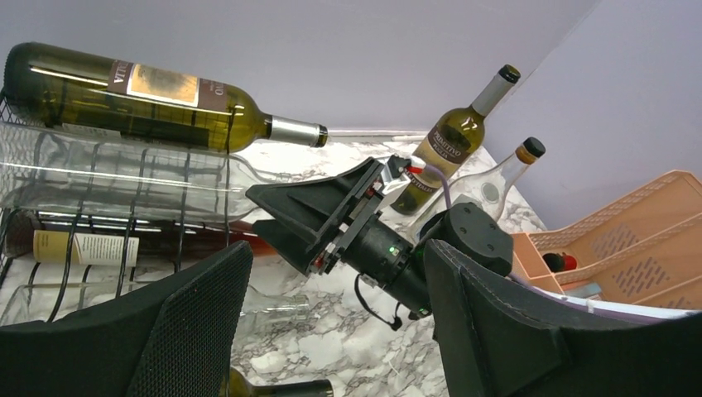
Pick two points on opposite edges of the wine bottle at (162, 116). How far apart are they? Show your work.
Actual span ≈ 7.2 cm
Opposite edges: (157, 143), (172, 71)
Span in the image = √((172 − 157)² + (143 − 71)²) = 74 px
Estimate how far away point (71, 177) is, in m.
0.30
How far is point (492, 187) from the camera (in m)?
0.50
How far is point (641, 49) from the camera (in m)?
0.70
